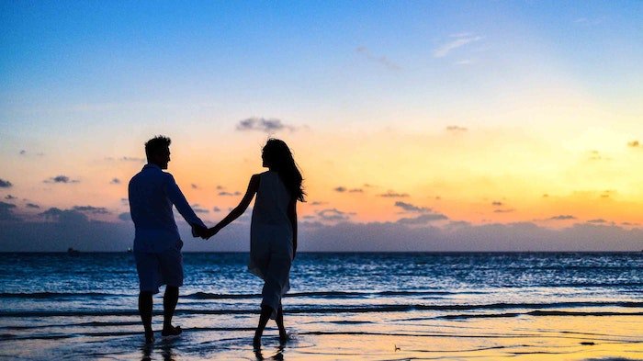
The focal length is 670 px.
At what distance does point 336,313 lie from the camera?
36.6 feet

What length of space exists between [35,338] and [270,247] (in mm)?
3143

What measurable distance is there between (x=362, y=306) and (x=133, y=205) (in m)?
7.76

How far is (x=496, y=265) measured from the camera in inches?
2566

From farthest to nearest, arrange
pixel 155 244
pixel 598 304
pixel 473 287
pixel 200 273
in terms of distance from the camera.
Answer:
1. pixel 200 273
2. pixel 473 287
3. pixel 598 304
4. pixel 155 244

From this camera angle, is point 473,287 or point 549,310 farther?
point 473,287

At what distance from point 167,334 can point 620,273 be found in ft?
136

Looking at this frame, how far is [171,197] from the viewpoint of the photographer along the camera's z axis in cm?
664

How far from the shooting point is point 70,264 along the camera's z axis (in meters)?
59.7

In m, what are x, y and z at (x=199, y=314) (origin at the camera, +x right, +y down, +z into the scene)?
(-1.99, 2.19, 10.90)

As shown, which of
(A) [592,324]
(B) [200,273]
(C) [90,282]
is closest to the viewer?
(A) [592,324]

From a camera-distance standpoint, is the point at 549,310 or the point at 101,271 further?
the point at 101,271

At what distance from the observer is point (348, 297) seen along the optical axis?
17.7 metres

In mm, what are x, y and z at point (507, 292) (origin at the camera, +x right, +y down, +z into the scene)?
(5485, 3304, 19688)

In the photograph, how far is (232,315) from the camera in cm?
1080

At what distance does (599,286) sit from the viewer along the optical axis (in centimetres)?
2586

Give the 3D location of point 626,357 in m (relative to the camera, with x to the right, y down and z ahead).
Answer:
(2.76, 1.60, 6.04)

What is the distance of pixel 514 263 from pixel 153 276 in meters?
69.3

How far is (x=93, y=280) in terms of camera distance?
31.4 metres

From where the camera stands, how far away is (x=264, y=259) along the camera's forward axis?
6719 millimetres

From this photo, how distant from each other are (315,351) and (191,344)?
1.37 metres

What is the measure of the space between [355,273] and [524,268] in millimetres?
18232

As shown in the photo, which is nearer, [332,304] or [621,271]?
[332,304]
